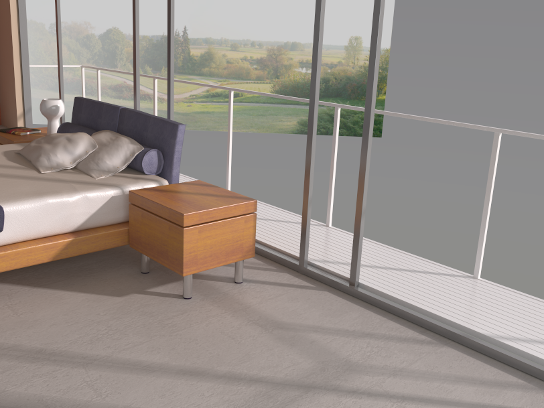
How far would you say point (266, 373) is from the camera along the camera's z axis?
2884mm

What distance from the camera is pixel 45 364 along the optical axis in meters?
2.86

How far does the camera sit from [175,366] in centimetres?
290

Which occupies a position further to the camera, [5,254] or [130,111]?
[130,111]

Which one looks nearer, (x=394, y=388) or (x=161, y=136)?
(x=394, y=388)

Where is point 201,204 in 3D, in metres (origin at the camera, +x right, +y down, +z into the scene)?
(-0.43, 0.00, 3.63)

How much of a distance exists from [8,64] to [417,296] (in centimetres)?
598

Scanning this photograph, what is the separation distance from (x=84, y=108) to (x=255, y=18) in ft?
63.2

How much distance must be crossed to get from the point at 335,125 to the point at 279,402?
2561mm

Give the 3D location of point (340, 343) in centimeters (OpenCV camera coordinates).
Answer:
(37, 75, 320)

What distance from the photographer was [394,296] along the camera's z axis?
364 cm

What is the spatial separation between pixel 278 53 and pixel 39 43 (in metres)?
9.39

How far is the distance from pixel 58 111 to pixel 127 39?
19.0 metres

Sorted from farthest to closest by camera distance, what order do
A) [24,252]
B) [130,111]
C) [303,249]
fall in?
[130,111] → [303,249] → [24,252]

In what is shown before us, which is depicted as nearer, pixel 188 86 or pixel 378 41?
pixel 378 41

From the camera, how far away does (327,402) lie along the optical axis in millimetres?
2681

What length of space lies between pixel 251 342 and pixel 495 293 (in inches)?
64.6

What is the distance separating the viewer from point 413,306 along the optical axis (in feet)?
11.6

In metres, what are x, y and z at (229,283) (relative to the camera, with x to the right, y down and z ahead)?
(-0.28, 0.52, 3.89)

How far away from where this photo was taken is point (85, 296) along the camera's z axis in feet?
11.8

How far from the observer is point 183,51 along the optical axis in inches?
927

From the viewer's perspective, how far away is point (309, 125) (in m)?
3.83

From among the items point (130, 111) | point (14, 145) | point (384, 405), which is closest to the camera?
point (384, 405)
